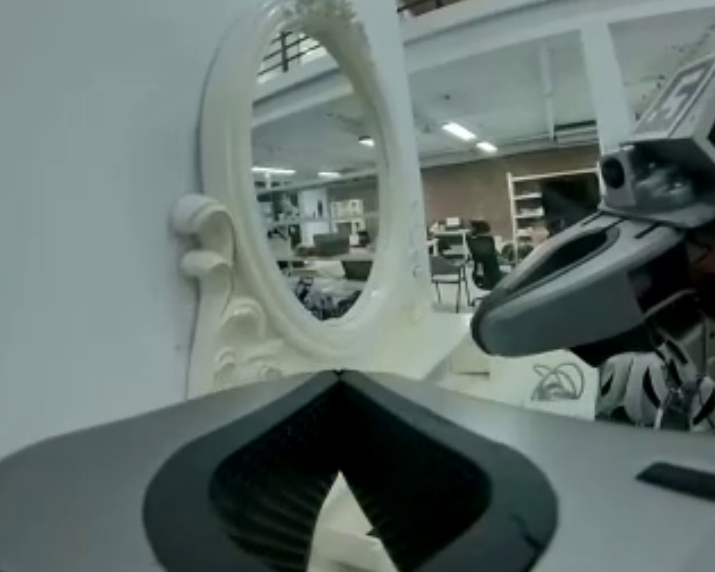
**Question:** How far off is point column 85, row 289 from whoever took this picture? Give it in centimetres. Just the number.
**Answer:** 29.5

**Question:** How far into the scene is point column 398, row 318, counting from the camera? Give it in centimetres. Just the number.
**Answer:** 80.3

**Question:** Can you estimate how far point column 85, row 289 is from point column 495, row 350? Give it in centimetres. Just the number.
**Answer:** 36.4

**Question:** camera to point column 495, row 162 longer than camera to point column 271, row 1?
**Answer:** Yes

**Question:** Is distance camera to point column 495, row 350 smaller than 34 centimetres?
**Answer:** Yes

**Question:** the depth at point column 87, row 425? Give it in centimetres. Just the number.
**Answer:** 30.1

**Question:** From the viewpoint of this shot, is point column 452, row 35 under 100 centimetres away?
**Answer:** No

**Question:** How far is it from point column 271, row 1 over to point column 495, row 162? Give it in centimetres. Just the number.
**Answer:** 579.5

